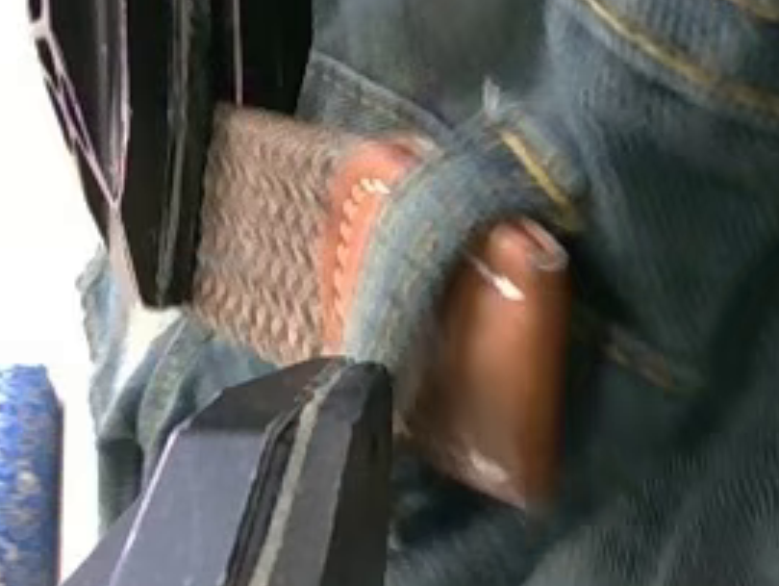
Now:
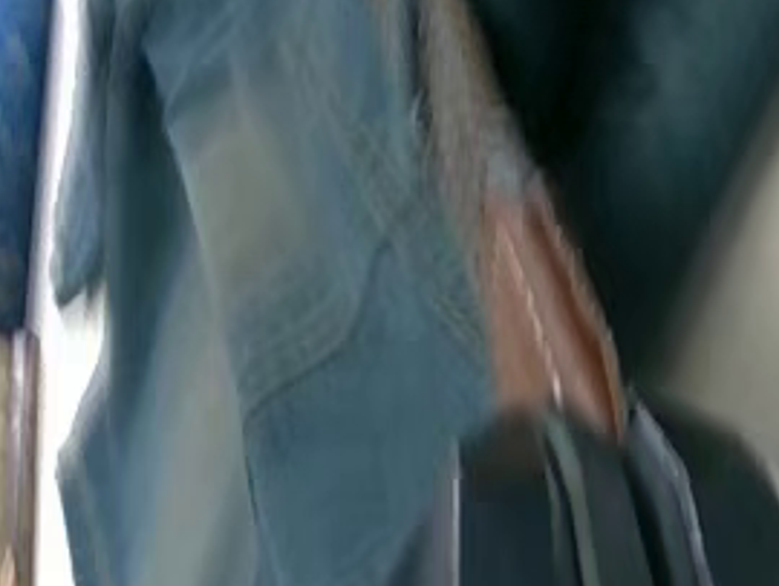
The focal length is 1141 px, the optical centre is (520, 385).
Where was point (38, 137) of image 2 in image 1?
[58, 568]
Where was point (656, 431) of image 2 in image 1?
on the gripper
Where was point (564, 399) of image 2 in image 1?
moved
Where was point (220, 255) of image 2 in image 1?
out of view
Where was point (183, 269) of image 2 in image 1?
out of view
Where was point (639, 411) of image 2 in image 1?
on the gripper
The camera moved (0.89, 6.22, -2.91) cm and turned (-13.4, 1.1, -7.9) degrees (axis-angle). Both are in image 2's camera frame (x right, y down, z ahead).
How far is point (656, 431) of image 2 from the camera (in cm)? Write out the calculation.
Match in image 1: it moves with the camera, so can't triangulate
Depth: about 7.6 cm
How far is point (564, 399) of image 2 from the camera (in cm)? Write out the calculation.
Match in image 1: it moved, so can't triangulate
Depth: about 8.6 cm
